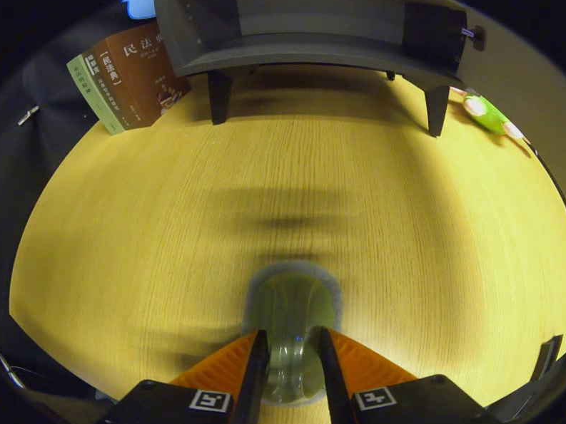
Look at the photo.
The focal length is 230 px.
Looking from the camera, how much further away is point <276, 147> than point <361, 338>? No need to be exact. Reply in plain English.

The camera's distance to point <276, 147> is greater than its distance to point <361, 338> by 116 mm.

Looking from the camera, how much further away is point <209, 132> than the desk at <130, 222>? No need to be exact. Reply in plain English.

The camera's distance to point <209, 132> is greater than its distance to the desk at <130, 222> by 72 mm.

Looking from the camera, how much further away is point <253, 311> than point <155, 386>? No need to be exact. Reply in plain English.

The camera's distance to point <253, 311> is greater than its distance to point <155, 386> by 92 mm.

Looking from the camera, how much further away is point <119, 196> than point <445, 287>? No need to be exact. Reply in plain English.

The camera's distance to point <119, 196> is greater than its distance to point <445, 287> by 87 mm.

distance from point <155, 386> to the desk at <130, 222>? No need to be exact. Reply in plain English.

Point <155, 386> and the desk at <130, 222> sit about 203 mm from each other.

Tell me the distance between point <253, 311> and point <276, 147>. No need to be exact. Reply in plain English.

Between point <253, 311> and point <276, 147>, the distance is 195 mm.

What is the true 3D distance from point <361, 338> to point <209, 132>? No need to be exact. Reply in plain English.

Point <209, 132> lies at a distance from point <361, 338> of about 314 mm.

